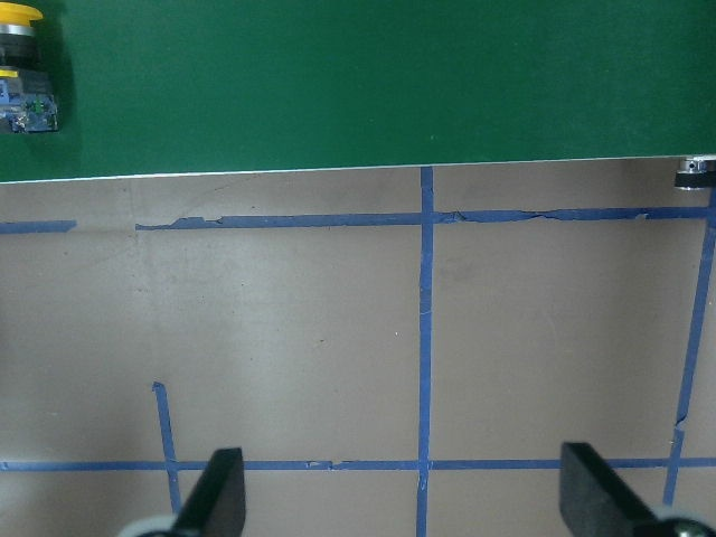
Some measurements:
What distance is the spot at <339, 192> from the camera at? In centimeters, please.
Around 43.2 cm.
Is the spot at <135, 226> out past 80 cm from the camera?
No.
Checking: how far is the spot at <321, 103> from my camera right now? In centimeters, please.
Around 34.7 cm.
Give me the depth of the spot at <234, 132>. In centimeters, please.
Around 35.2 cm.
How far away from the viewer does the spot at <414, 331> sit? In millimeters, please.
Around 462 mm.
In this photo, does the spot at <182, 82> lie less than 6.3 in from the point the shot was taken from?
No.
